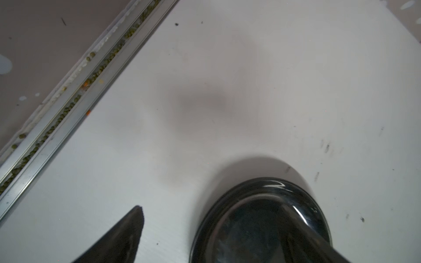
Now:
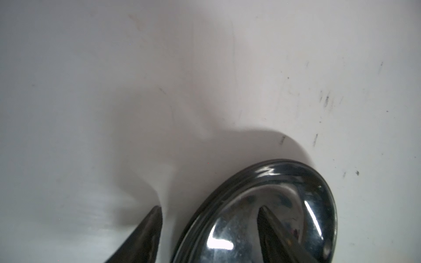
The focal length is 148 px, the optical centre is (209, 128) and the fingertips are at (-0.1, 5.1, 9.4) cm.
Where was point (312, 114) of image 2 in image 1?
[314, 155]
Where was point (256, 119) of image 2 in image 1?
[268, 150]
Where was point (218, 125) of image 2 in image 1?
[240, 148]
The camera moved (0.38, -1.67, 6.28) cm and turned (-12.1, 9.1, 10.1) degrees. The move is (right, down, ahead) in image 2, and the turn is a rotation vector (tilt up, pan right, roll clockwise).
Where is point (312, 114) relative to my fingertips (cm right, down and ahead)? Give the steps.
Same point in image 1: (314, 155)
Lens distortion: small
Without the rotation = (314, 155) rotated by (12.1, -9.1, -10.1) degrees = (282, 107)
Disparity in x = 282 - 312 = -30 px
Pixels from centre = 282 - 209 = 73 px
Depth = (focal length * move right - pixels from centre * move ahead) / disparity = (148 * 0.38 - 73 * 6.28) / (-30) = (56.24 - 458.44) / (-30) = -402.2 / (-30) = 13.4 cm
Right of the camera = (x - centre x) * depth / focal length = (312 - 209) * 13.4 / 148 = 9.3 cm
Down from the camera = (y - centre y) * depth / focal length = (114 - 128) * 13.4 / 148 = -1.3 cm
From the fingertips = (right, down, depth) - fingertips = (9.3, -1.3, 13.4) - (-0.1, 5.1, 9.4) = (9.4, -6.4, 4.0) cm
Between the fingers? no
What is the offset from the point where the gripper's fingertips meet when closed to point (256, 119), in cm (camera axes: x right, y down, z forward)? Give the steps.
Same point in image 1: (268, 150)
Lens distortion: small
Without the rotation = (268, 150) rotated by (12.1, -9.1, -10.1) degrees = (242, 110)
Disparity in x = 242 - 256 = -14 px
Pixels from centre = 242 - 209 = 33 px
Depth = (focal length * move right - pixels from centre * move ahead) / disparity = (148 * 0.38 - 33 * 6.28) / (-14) = (56.24 - 207.24) / (-14) = -151 / (-14) = 10.8 cm
Right of the camera = (x - centre x) * depth / focal length = (256 - 209) * 10.8 / 148 = 3.4 cm
Down from the camera = (y - centre y) * depth / focal length = (119 - 128) * 10.8 / 148 = -0.7 cm
From the fingertips = (right, down, depth) - fingertips = (3.4, -0.7, 10.8) - (-0.1, 5.1, 9.4) = (3.5, -5.8, 1.4) cm
Between the fingers? no
